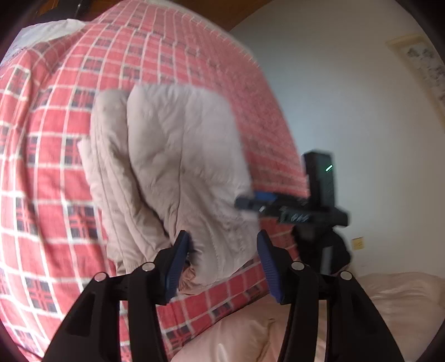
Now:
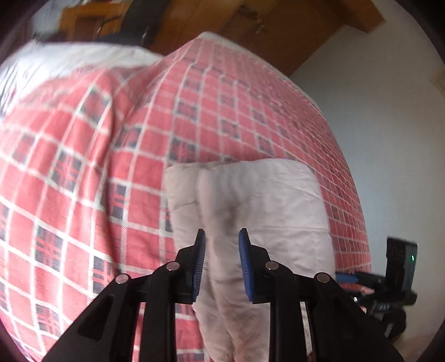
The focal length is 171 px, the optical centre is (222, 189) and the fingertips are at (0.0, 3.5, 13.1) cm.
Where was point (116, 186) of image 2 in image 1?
[31, 138]
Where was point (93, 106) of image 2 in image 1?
[17, 83]
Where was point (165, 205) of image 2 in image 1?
[65, 143]
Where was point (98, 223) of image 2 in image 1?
[17, 169]
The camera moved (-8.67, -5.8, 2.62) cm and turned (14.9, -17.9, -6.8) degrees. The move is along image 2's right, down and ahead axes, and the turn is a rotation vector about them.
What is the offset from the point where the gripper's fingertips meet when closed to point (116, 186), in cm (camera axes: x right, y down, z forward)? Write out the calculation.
In image 1: (31, 138)
Lens distortion: too large to triangulate
Depth by eye ≈ 18.9 cm
Right of the camera ≈ -13.7 cm
Down from the camera ≈ -0.3 cm
From the fingertips = (right, down, depth) - fingertips = (-13.7, -0.3, 18.9) - (0.0, 3.5, 13.1) = (-13.7, -3.8, 5.8) cm
Would closing now pinch that exact spot? no
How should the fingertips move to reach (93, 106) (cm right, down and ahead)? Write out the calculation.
In image 1: (17, 83)
Lens distortion: too large to triangulate
Depth by eye ≈ 17.5 cm
Right of the camera ≈ -18.9 cm
Down from the camera ≈ -12.1 cm
From the fingertips = (right, down, depth) - fingertips = (-18.9, -12.1, 17.5) - (0.0, 3.5, 13.1) = (-18.9, -15.6, 4.4) cm
Would closing now pinch that exact spot? no
